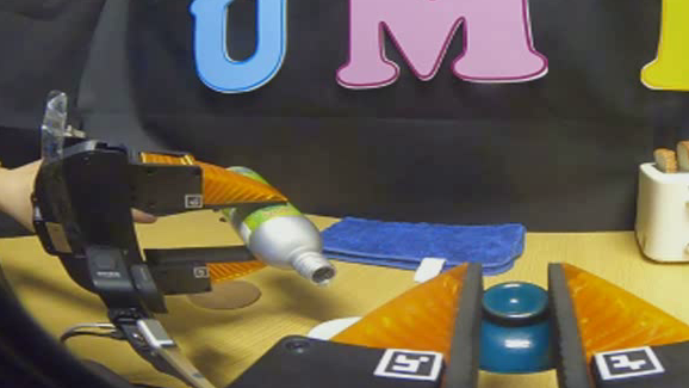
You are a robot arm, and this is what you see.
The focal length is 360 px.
As far as I can tell, pixel <424, 259> is 0.50m from the camera.
From the viewpoint, pixel <346, 188> is farther than pixel <476, 18> by approximately 0.27m.
The distance from the camera to pixel <571, 71> is 0.42m.
The range from the camera to pixel <594, 345> is 0.07m.
